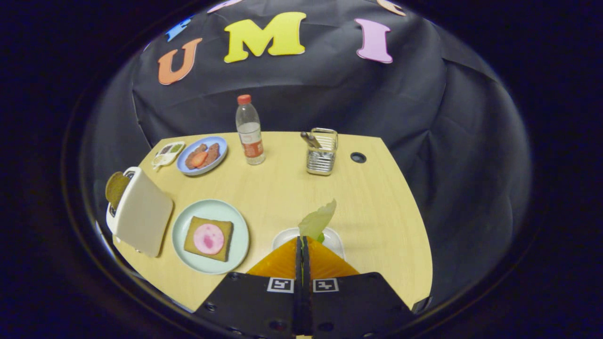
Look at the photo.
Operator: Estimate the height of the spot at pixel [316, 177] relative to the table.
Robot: 0.0 inches
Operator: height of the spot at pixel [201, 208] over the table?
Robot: 0.7 inches
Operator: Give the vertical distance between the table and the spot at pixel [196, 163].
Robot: 1.2 inches
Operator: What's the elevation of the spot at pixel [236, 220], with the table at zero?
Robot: 0.6 inches
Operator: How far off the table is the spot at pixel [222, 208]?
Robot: 0.7 inches
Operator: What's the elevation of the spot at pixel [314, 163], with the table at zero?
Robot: 1.3 inches
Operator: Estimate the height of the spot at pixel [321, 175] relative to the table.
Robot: 0.0 inches
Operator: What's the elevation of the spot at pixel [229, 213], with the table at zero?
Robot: 0.7 inches
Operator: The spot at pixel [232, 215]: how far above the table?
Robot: 0.6 inches
